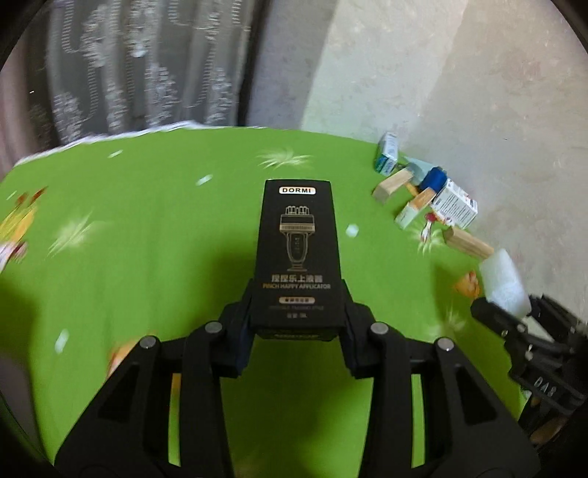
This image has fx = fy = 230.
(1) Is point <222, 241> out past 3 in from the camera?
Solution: Yes.
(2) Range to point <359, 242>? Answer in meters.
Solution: Looks like 0.199 m.
